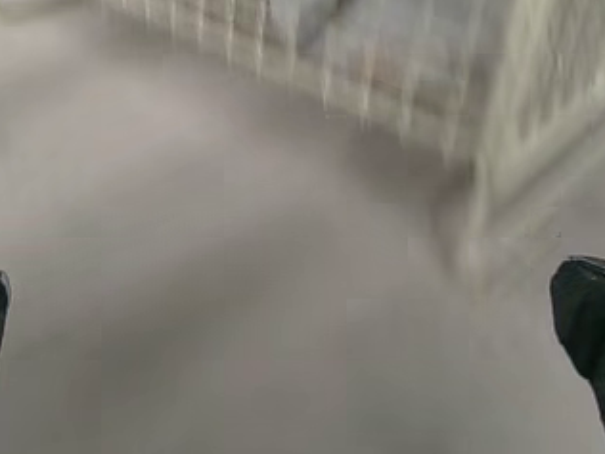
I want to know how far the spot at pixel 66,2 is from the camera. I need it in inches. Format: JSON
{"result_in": 12.6}
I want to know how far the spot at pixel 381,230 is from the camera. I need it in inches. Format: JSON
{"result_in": 8.4}
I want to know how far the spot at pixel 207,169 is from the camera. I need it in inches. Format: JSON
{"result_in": 9.1}
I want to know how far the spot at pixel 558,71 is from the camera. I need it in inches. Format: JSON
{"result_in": 7.6}
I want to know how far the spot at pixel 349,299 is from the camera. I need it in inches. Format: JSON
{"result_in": 7.6}
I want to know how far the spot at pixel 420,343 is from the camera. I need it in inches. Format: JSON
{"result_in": 7.1}
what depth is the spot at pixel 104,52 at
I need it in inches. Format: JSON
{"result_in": 11.3}
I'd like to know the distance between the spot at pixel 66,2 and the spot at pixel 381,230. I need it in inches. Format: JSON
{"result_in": 7.6}
